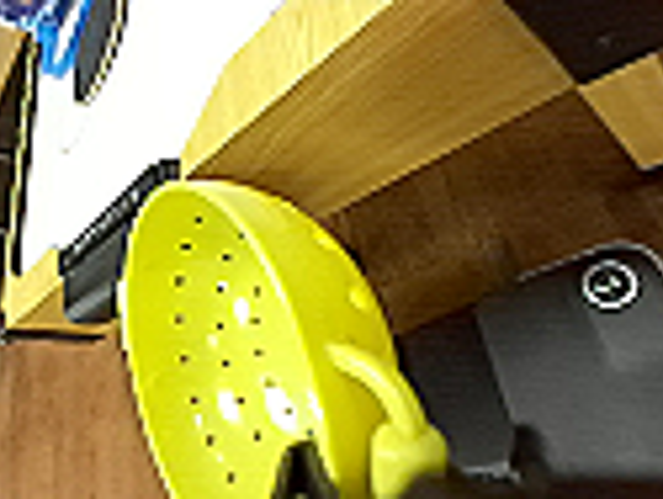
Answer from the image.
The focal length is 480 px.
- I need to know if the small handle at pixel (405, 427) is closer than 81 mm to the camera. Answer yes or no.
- No.
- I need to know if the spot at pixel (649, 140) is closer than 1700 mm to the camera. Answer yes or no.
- Yes.
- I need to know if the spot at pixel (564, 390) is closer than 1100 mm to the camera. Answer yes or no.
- Yes.
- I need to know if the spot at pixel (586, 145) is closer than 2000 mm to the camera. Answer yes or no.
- Yes.
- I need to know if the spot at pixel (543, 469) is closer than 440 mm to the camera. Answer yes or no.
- No.
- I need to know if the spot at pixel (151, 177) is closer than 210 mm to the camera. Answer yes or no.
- No.
